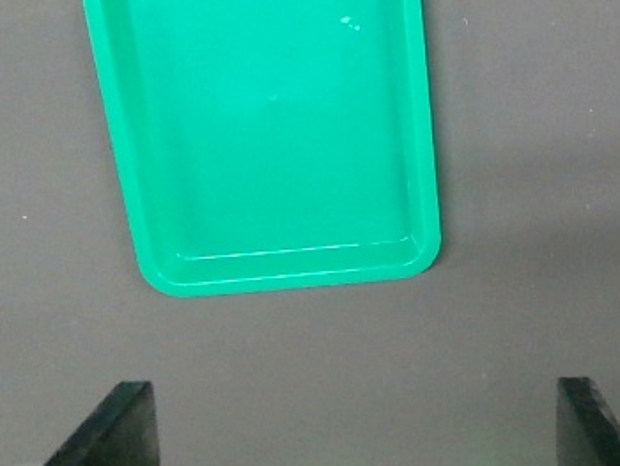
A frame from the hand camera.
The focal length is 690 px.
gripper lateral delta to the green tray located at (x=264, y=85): left by 10.6cm
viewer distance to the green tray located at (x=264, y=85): 58.1cm
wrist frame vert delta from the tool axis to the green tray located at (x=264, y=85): up by 9.2cm
